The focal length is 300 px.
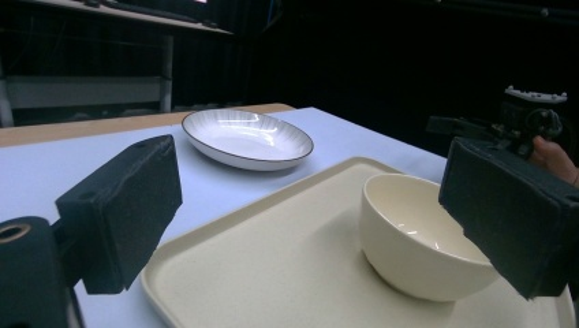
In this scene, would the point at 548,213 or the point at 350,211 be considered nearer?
the point at 548,213

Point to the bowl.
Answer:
[415, 237]

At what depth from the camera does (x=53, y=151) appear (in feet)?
1.02

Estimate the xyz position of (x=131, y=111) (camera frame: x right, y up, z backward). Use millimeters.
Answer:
(-1106, 367, -2082)

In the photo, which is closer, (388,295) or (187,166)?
(388,295)

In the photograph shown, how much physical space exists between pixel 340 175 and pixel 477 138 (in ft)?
0.68

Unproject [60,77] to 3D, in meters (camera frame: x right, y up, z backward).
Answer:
(-1.096, 0.415, -1.413)

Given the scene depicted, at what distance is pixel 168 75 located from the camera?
173.4 centimetres

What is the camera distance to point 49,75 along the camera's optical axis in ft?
4.61

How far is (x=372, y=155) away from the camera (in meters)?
0.53

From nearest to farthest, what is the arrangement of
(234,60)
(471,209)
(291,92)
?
(471,209) < (291,92) < (234,60)

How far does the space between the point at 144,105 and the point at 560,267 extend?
236.5cm

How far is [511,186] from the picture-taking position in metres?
0.07

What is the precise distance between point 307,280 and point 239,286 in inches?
2.10

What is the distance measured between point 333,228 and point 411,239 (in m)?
0.11

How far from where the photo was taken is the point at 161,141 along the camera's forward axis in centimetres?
7.6

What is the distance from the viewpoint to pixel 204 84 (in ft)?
8.57

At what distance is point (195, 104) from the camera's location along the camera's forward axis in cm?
262.7
